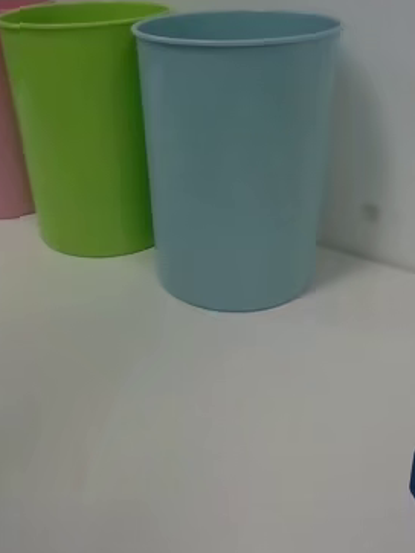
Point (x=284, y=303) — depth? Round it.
21 inches
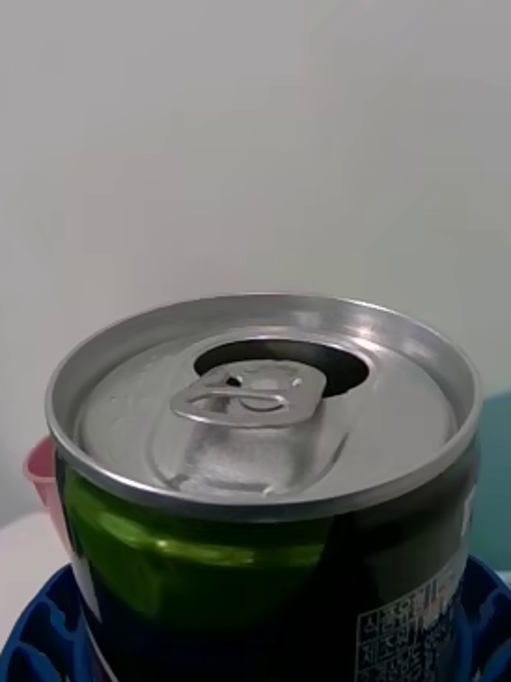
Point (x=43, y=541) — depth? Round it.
38 inches
